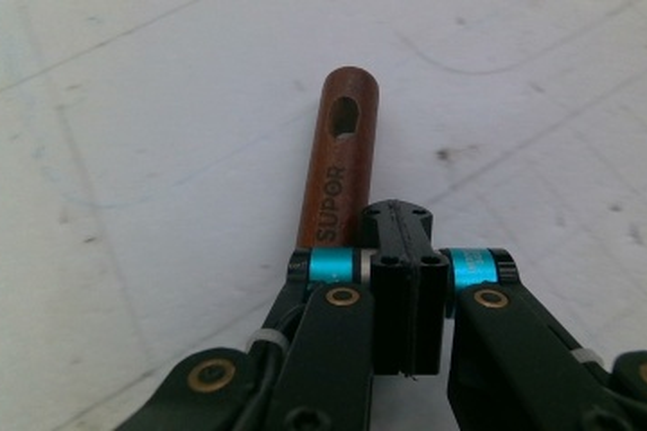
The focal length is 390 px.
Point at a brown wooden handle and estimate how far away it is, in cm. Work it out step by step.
Location: (342, 153)
Edges: (312, 155), (371, 164)
Span in the image = sqrt((371 - 312)^2 + (164 - 155)^2) = 60 px
Real span ≈ 1.5 cm
Depth = focal length * real span / span in the image = 390 * 1.5 / 60 = 9.8 cm
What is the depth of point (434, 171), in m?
0.126
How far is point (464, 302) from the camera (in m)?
0.070
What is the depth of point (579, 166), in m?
0.122
